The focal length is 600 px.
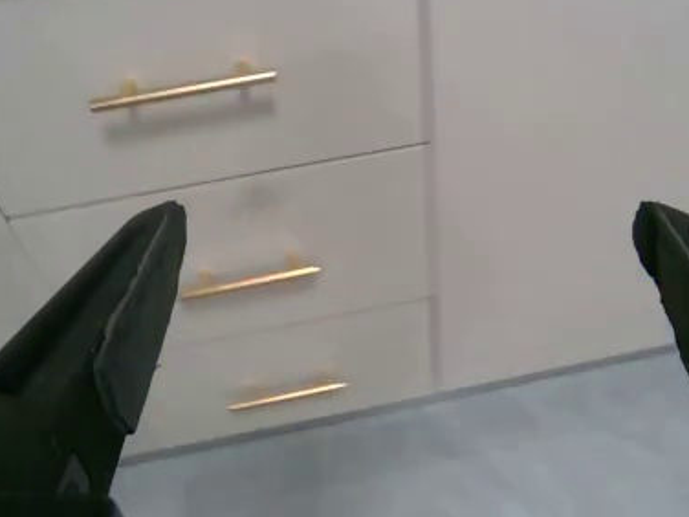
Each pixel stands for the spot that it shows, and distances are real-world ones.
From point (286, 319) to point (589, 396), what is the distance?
529 millimetres

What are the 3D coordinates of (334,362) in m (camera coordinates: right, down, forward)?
(-0.014, 0.149, 0.875)

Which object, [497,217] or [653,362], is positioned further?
[653,362]

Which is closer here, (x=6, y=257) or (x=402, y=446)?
(x=6, y=257)

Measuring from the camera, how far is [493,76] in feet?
1.99

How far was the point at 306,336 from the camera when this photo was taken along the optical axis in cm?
81.9

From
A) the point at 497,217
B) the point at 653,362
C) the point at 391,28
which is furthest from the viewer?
the point at 653,362

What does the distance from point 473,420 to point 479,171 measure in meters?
0.46

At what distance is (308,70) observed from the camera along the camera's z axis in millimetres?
561

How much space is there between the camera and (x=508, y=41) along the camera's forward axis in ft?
1.92

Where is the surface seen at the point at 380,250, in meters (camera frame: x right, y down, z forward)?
(0.044, -0.011, 0.734)

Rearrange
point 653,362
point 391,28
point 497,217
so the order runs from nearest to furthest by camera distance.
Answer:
point 391,28 < point 497,217 < point 653,362

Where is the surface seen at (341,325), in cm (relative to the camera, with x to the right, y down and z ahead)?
(-0.3, 9.0, 81.6)

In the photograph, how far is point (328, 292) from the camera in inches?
29.95

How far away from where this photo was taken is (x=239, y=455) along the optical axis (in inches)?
38.87

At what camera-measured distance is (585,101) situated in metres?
0.64

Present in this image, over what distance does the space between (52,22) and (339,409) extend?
700 millimetres

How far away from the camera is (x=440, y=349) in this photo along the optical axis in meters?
0.91

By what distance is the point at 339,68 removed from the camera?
567mm

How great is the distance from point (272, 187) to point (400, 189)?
0.14 m

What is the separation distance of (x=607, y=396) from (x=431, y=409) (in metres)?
0.29

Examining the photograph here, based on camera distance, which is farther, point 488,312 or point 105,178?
point 488,312

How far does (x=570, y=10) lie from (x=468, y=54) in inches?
4.34
